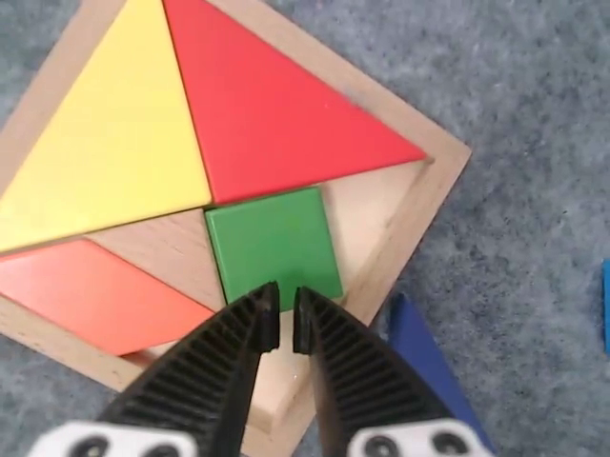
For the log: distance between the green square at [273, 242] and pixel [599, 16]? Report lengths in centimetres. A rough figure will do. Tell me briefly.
The distance separating the green square at [273, 242] and pixel [599, 16] is roughly 14 cm.
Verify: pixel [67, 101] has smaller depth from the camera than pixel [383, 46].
Yes.
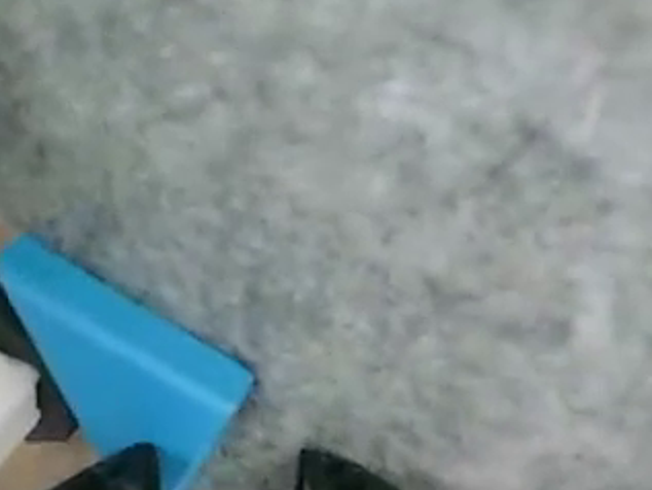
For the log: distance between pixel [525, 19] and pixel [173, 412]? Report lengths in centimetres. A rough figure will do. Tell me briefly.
The distance separating pixel [525, 19] and pixel [173, 412] is roughly 7 cm.
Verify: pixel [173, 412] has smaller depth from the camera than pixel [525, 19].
No.
